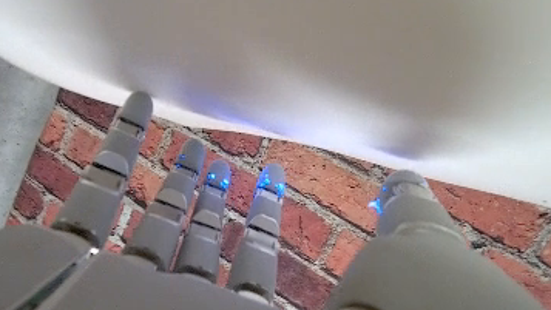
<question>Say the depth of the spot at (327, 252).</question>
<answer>It's about 48.1 cm away.</answer>
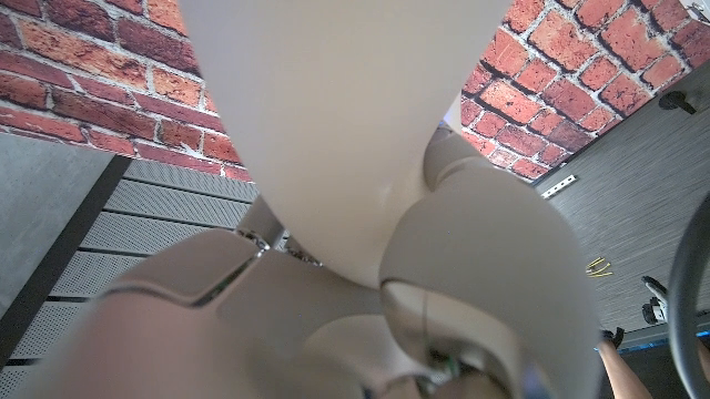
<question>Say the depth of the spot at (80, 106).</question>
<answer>It's about 53.5 cm away.</answer>
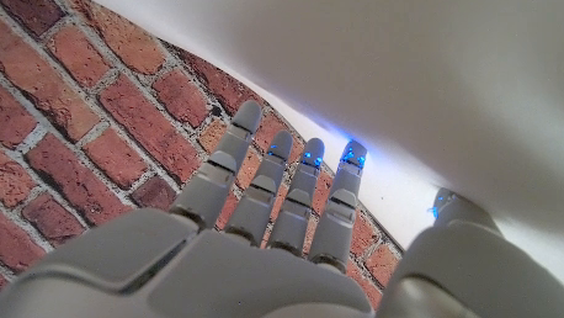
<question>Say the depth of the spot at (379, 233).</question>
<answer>It's about 46.6 cm away.</answer>
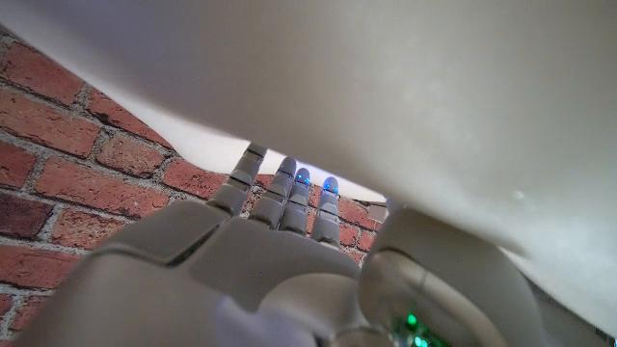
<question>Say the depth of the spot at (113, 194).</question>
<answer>It's about 39.0 cm away.</answer>
